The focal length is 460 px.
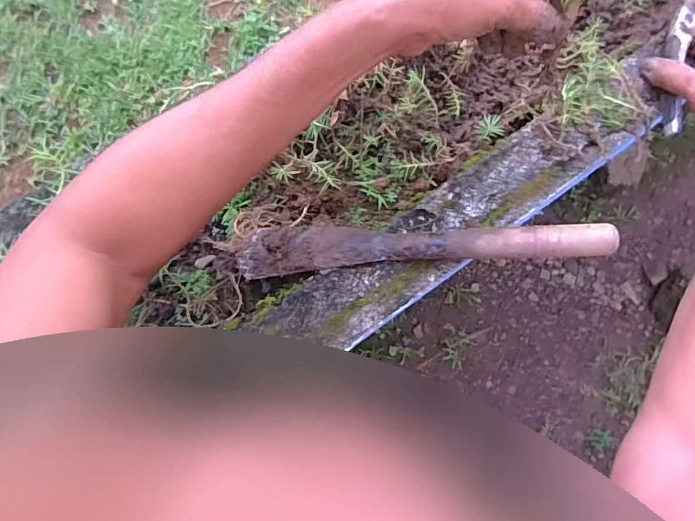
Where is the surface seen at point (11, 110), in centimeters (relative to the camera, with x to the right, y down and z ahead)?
(-81.3, -36.3, 111.3)

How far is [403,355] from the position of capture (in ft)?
4.470

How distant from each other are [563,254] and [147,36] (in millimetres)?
1214

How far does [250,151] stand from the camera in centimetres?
28.6

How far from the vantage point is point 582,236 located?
0.326 m

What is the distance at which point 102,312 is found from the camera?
267 mm

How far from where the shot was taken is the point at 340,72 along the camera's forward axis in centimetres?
26.8

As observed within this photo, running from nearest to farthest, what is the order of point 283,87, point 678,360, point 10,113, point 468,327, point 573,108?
1. point 283,87
2. point 678,360
3. point 573,108
4. point 10,113
5. point 468,327

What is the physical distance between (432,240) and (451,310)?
1101 mm

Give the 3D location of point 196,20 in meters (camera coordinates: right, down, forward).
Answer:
(-0.386, -0.613, 1.170)

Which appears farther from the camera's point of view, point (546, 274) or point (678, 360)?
point (546, 274)

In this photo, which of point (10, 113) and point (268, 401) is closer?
point (268, 401)

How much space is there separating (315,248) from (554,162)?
21.9 centimetres

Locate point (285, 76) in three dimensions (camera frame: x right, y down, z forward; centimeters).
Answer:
(-3.5, -10.4, 25.8)

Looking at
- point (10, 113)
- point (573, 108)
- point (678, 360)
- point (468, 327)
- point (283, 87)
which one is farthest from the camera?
point (468, 327)

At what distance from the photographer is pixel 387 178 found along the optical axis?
0.436m

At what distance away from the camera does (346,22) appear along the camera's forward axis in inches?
9.75

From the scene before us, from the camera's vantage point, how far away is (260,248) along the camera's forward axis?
389mm

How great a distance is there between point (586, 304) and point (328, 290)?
1.339 meters

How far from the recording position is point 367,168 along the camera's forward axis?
0.436 meters

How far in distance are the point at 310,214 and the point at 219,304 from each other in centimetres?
11.5

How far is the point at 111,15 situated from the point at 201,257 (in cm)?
111.2

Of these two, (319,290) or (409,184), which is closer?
(319,290)
